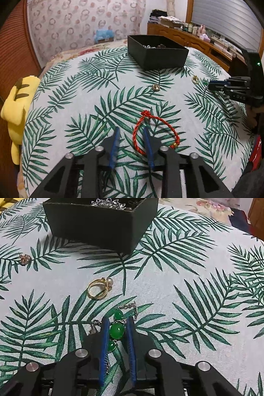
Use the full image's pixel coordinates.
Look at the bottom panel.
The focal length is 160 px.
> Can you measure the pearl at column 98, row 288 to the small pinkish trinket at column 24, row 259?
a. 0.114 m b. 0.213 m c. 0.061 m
a
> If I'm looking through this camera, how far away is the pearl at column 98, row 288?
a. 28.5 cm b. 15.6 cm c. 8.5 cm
b
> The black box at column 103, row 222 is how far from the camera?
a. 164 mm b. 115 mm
a
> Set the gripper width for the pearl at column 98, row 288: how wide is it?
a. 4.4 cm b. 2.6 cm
b
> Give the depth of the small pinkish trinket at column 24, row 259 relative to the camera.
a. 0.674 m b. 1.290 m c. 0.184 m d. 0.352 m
c
